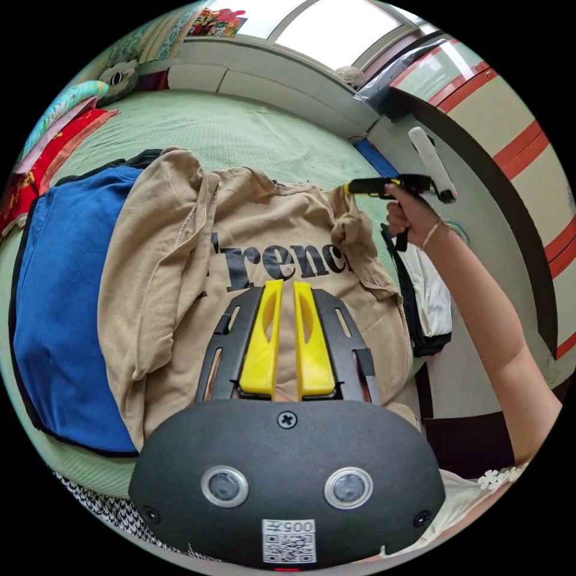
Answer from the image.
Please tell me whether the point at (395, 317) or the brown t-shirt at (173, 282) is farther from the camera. That would be the point at (395, 317).
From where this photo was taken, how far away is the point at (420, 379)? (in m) It's 1.130 meters away.
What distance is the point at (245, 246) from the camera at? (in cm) Roughly 24.2 centimeters from the viewpoint.
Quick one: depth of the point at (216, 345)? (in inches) Depth: 2.9 inches.
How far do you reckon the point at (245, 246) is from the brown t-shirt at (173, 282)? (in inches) That's roughly 5.0 inches.
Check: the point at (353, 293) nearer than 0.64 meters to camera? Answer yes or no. Yes.
